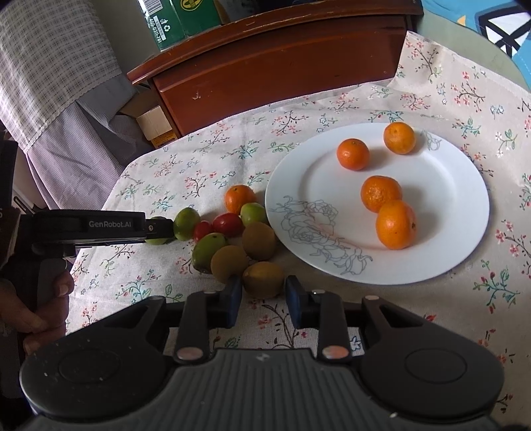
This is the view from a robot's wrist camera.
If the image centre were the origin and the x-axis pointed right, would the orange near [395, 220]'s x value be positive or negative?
positive

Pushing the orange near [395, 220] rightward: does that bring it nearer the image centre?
no

